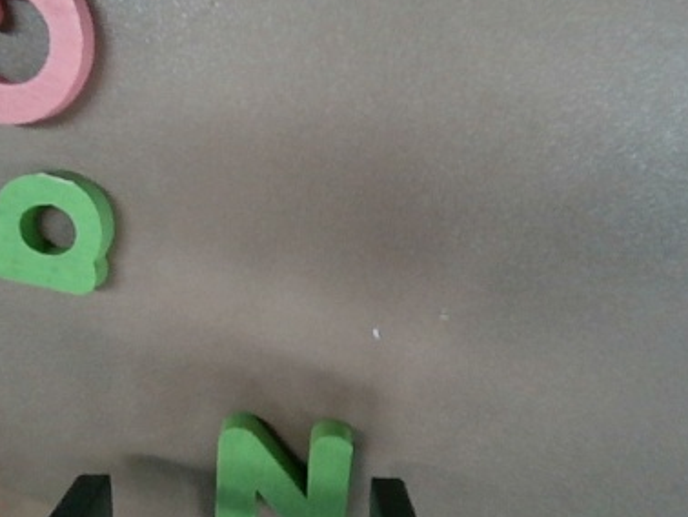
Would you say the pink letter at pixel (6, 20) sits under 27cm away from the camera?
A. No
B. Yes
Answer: B
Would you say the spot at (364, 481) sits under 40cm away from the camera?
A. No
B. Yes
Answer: B
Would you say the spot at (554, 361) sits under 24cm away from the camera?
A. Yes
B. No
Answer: A
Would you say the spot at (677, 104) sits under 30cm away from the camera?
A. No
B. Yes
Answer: B
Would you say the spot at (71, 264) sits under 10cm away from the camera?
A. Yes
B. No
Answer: B
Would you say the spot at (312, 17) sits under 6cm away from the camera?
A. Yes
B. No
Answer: B
